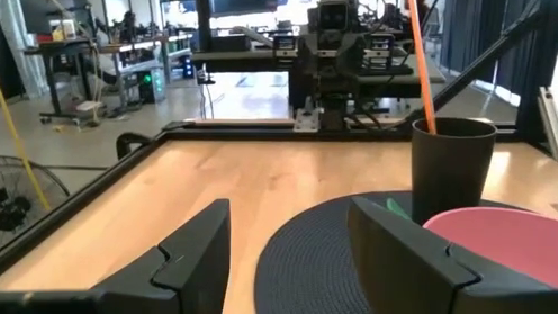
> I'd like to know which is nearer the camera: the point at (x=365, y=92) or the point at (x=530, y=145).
The point at (x=530, y=145).
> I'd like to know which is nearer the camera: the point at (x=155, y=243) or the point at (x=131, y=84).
The point at (x=155, y=243).
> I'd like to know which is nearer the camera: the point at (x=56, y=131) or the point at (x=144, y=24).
The point at (x=56, y=131).
